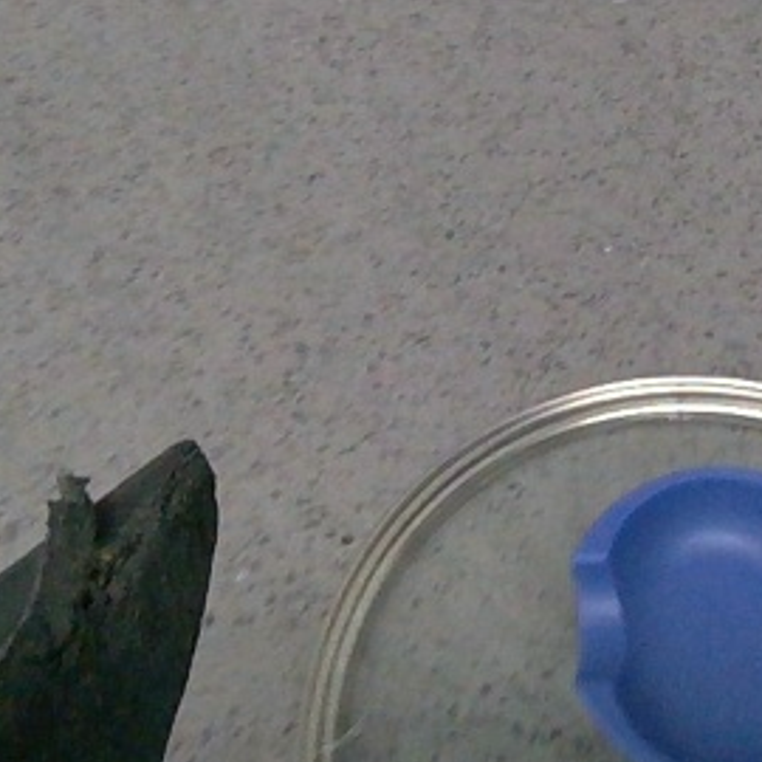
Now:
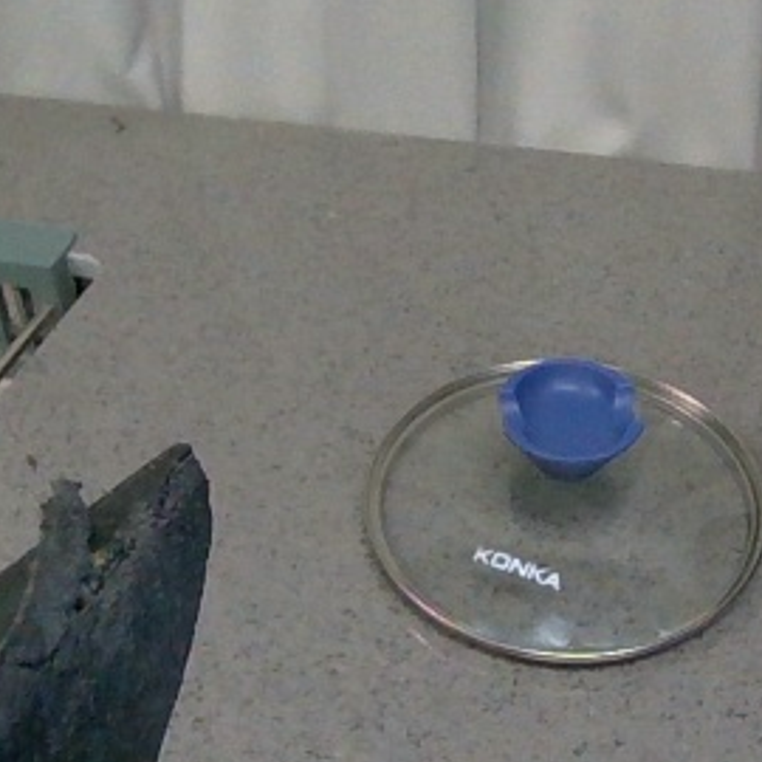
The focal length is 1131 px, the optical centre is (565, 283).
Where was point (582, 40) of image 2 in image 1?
out of view
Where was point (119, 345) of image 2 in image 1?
out of view
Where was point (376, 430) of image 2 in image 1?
[358, 511]
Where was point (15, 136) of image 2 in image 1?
out of view
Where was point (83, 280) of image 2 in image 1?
out of view
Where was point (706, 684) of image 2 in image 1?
out of view
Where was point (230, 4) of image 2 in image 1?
out of view
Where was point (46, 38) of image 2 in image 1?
out of view
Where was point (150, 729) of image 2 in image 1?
on the gripper
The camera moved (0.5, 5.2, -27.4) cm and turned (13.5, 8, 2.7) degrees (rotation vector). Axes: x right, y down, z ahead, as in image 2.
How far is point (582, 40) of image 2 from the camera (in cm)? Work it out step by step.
In image 1: out of view, so can't triangulate
Estimated depth ~ 71.4 cm
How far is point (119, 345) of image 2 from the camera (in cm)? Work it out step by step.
In image 1: out of view, so can't triangulate
Estimated depth ~ 55.9 cm
